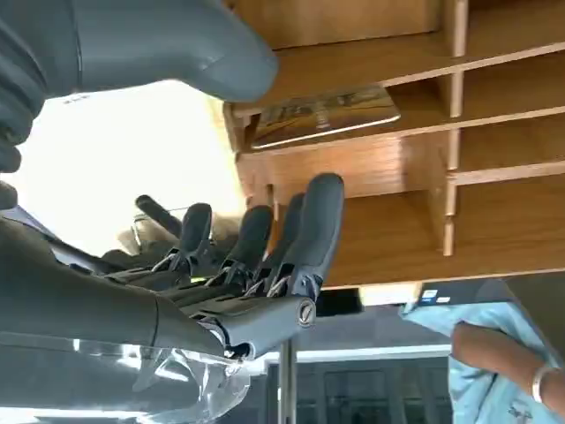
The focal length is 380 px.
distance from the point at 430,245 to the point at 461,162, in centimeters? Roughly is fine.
Approx. 6 centimeters
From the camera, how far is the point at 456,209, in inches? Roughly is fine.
Approx. 9 inches
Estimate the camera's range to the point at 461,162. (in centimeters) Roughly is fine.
Approx. 19 centimeters
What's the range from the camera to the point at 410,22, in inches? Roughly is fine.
Approx. 7 inches
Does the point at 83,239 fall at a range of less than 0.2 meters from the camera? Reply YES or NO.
NO
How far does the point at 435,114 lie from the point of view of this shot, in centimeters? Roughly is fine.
Approx. 18 centimeters
